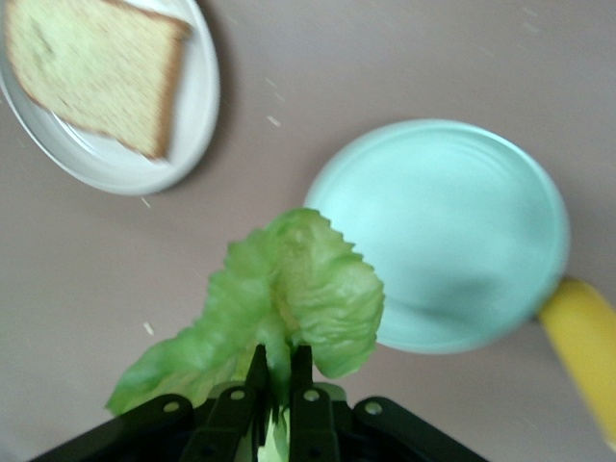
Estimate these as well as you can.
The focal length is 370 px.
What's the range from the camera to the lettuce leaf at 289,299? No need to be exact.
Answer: The lettuce leaf at 289,299 has a depth from the camera of 6 inches.
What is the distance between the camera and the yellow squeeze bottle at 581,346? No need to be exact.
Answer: The image puts the yellow squeeze bottle at 581,346 at a depth of 10 inches.
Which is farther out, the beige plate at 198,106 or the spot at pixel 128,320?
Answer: From the camera's viewpoint, the farther of the beige plate at 198,106 and the spot at pixel 128,320 is the spot at pixel 128,320.
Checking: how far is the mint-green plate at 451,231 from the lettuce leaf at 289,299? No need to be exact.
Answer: The Euclidean distance from the mint-green plate at 451,231 to the lettuce leaf at 289,299 measures 8 inches.
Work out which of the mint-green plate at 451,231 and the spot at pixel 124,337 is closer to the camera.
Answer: The mint-green plate at 451,231 and the spot at pixel 124,337 differ in depth, and the closer of them is the mint-green plate at 451,231.
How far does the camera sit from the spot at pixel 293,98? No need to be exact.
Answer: The spot at pixel 293,98 sits 12 inches from the camera.
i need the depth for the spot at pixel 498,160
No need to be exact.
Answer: Along the camera's viewing axis, the spot at pixel 498,160 is 11 inches out.
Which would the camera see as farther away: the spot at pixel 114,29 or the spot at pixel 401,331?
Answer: Of the spot at pixel 114,29 and the spot at pixel 401,331, the one sitting further away is the spot at pixel 401,331.
